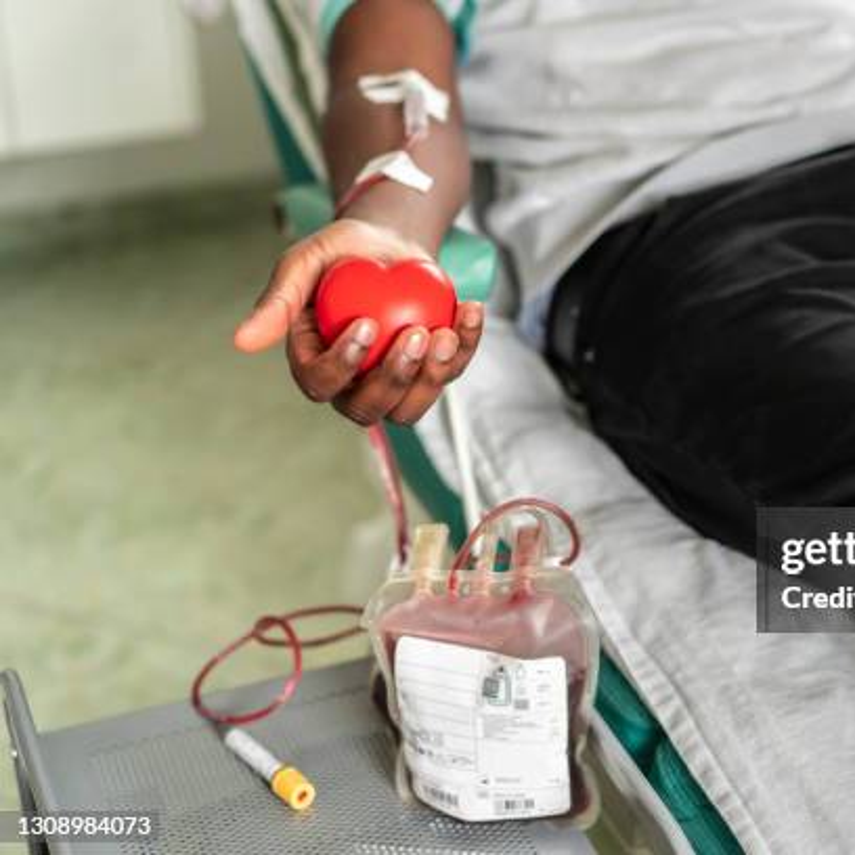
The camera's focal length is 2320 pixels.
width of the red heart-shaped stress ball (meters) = 0.07
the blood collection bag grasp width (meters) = 0.12
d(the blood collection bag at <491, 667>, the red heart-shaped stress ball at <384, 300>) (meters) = 0.21
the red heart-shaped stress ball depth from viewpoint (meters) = 1.25
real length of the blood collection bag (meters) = 0.17
